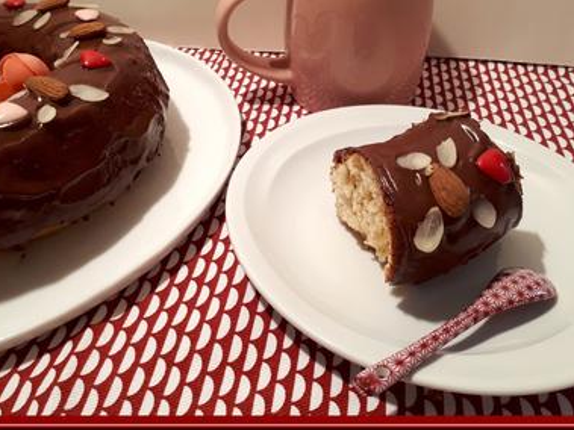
**Question:** How much is the width of the cake slice at pixel x=427, y=196, in inches? No need to be exact.
**Answer:** 3 inches

**Question:** Figure out whether the white round plate at pixel x=402, y=315 or the pink ceramic mug is nearer the camera.
1) the pink ceramic mug 2) the white round plate
**Answer:** 2)

**Question:** How far from the cake slice at pixel x=427, y=196 is the spoon at pixel x=476, y=312, in inches? No need to be exact.
**Answer:** 2 inches

